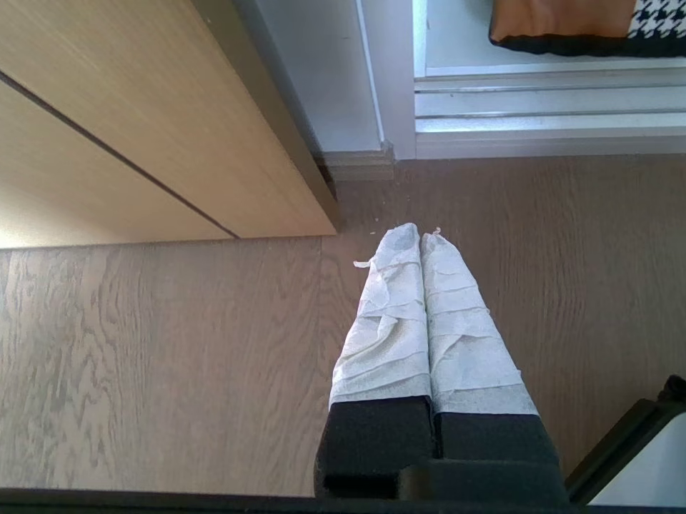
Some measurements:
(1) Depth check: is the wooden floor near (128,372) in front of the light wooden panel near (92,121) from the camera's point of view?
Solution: No
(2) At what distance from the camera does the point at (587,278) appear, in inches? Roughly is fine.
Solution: 26 inches
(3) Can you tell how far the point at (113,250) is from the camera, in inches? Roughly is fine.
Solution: 30 inches
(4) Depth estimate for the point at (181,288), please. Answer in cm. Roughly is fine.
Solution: 74 centimeters
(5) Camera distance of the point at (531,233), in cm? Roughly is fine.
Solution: 68 centimeters
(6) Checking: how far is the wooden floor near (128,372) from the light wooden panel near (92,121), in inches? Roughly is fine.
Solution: 18 inches
